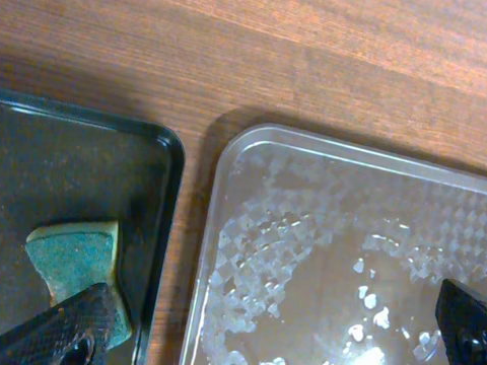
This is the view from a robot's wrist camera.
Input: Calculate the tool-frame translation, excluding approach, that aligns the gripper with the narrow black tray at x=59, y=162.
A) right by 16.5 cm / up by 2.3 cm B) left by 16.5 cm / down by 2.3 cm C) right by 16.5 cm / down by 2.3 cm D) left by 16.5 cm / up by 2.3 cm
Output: B)
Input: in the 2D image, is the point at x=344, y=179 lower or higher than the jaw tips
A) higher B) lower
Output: A)
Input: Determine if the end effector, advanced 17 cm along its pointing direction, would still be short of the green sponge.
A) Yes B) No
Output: B)
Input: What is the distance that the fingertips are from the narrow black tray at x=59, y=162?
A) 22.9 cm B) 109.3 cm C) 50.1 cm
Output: A)
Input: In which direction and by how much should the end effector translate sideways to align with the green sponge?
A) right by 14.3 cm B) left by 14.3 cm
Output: B)
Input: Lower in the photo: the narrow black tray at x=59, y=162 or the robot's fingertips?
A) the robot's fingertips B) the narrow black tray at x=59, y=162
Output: A)
